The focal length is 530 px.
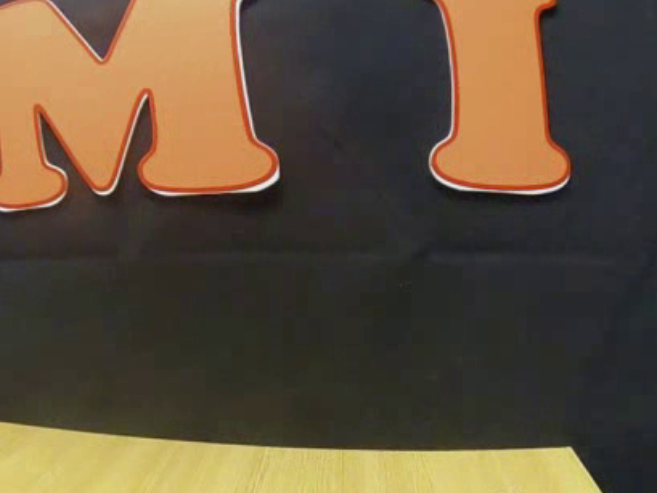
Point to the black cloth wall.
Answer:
(277, 315)

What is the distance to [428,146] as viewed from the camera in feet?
1.769

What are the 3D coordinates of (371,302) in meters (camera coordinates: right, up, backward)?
(0.050, -0.070, -0.587)

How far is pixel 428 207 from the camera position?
21.88 inches

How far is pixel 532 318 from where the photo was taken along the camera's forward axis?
58.5cm

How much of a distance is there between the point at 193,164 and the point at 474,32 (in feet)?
1.164

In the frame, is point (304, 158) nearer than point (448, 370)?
Yes

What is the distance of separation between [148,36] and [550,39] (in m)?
0.441

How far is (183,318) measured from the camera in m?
0.601

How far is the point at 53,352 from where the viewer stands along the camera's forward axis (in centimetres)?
61.8

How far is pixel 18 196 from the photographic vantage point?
21.99 inches

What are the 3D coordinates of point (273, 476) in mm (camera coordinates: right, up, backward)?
(-58, -326, -593)

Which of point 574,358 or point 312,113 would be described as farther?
point 574,358

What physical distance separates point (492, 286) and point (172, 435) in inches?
19.06

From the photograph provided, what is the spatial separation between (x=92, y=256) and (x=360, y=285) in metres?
0.321

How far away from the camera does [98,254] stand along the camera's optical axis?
1.900 feet

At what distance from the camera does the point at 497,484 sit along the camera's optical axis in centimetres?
57.9
